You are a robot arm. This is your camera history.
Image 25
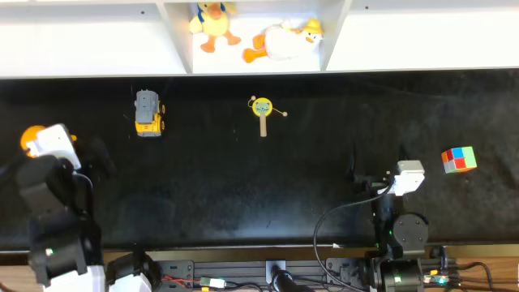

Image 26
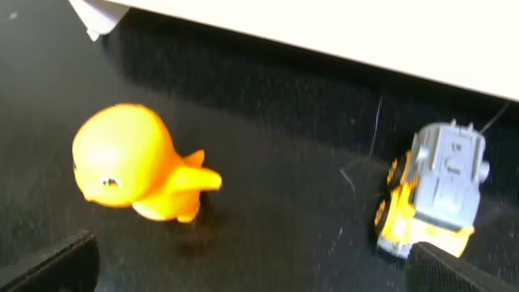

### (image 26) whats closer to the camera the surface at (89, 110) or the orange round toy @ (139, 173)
The orange round toy @ (139, 173)

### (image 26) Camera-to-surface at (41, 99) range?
About 39.0cm

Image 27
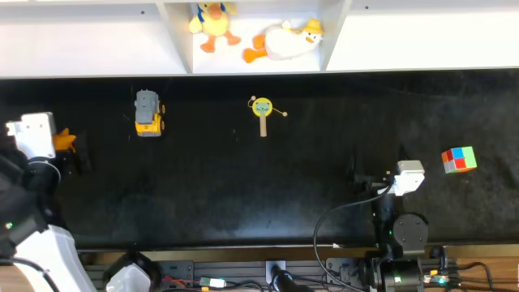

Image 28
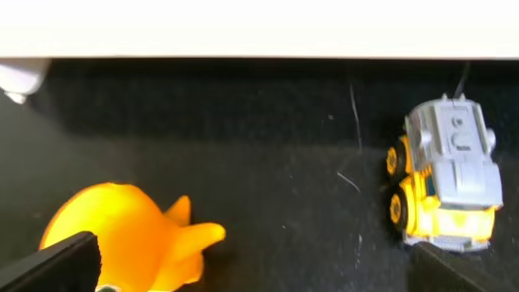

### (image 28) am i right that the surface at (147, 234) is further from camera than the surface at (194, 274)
No

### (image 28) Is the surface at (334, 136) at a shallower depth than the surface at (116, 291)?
No

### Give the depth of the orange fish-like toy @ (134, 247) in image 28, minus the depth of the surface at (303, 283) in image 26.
-11.5cm

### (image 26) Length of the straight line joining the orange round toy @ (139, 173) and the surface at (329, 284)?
About 18.2cm

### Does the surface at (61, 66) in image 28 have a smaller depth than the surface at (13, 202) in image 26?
No

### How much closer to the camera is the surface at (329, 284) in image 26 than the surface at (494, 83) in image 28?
6.0cm

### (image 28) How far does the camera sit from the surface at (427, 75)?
About 34.0cm

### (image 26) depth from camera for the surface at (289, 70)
About 38.6cm

